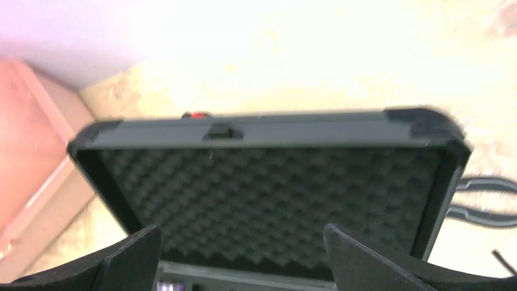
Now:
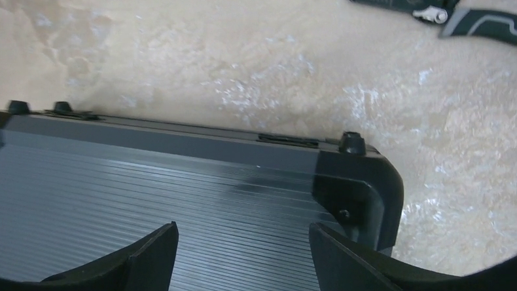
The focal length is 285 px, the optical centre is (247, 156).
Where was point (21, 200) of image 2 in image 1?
out of view
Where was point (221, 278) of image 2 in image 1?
out of view
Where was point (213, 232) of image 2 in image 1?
out of view
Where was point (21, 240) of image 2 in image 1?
out of view
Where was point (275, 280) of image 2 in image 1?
out of view
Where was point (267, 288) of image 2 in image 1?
out of view
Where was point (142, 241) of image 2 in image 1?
on the gripper
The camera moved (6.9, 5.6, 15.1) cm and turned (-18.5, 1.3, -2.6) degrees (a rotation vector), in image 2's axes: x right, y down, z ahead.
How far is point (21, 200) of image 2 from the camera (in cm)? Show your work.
Same point in image 1: out of view, so can't triangulate
Estimated depth ≈ 22.5 cm
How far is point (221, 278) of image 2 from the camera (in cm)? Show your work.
Same point in image 1: out of view, so can't triangulate
Estimated depth ≈ 19.0 cm
